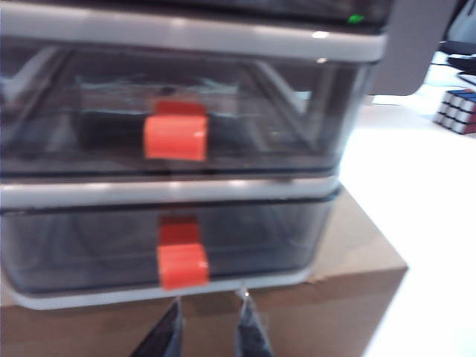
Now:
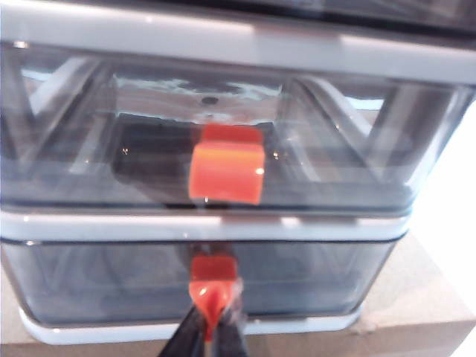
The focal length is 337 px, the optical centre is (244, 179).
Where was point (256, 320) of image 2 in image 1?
[223, 280]
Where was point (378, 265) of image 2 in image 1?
[323, 223]
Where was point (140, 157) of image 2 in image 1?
[111, 134]
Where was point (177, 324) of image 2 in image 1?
[152, 287]
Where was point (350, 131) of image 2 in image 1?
[285, 106]
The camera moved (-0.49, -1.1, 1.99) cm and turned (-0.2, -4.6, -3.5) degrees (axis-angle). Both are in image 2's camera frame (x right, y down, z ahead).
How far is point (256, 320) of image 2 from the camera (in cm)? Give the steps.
Match in image 1: (223, 280)
Lens distortion: small
Corrected for the turn = (223, 280) rotated by (0.2, 4.6, 3.5) degrees = (244, 278)
Disparity in y = 278 − 320 = -42 px
Pixels from centre = 278 − 179 = 99 px
Depth = (focal length × move down − pixels from centre × move ahead) / disparity = (337 × (-1.1) − 99 × 1.99) / (-42) = (-370.7 − 197.01) / (-42) = -567.71 / (-42) = 13.5 cm
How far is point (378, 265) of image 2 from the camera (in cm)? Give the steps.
Match in image 1: (323, 223)
Lens distortion: small
Corrected for the turn = (323, 223) rotated by (0.2, 4.6, 3.5) degrees = (349, 228)
Disparity in y = 228 − 265 = -37 px
Pixels from centre = 228 − 179 = 49 px
Depth = (focal length × move down − pixels from centre × move ahead) / disparity = (337 × (-1.1) − 49 × 1.99) / (-37) = (-370.7 − 97.51) / (-37) = -468.21 / (-37) = 12.7 cm
